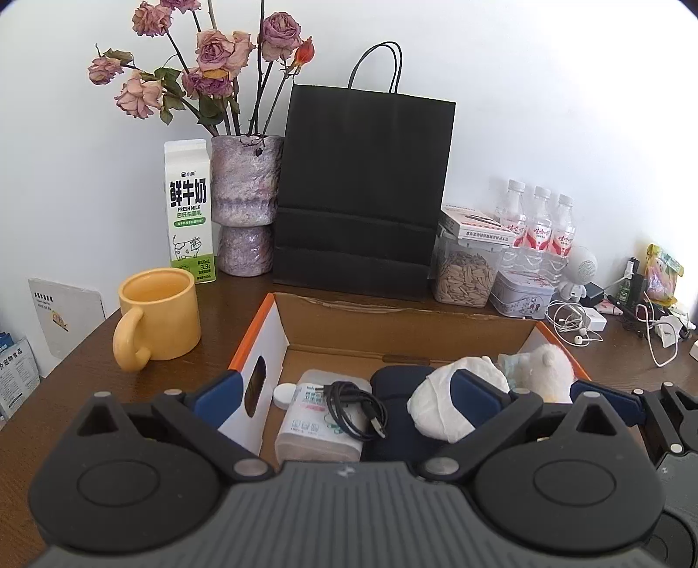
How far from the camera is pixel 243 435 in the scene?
218 mm

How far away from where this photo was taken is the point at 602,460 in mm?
48

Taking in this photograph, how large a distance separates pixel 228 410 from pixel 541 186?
0.653 meters

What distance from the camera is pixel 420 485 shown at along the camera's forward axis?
5.3 centimetres

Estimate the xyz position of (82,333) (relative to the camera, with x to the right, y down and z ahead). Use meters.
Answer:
(-0.844, 0.130, 0.779)

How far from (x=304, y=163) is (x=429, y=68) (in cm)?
29.7

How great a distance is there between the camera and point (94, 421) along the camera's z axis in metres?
0.067

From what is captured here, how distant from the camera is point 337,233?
50.9 centimetres

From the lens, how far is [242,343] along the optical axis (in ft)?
0.847

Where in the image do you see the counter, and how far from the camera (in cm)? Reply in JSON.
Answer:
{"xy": [227, 297], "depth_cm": 47.8}

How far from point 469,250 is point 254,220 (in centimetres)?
34.7

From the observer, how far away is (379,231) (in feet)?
1.646

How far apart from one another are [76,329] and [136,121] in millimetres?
687

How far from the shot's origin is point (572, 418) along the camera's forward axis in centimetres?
6.9

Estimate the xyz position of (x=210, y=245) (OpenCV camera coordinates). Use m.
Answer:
(-0.222, -0.075, 0.493)

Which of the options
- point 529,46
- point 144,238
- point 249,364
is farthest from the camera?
point 144,238

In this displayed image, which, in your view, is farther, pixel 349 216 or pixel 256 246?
pixel 256 246

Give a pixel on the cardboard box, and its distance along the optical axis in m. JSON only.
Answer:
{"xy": [406, 326], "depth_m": 0.362}

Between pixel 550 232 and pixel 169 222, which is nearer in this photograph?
pixel 169 222
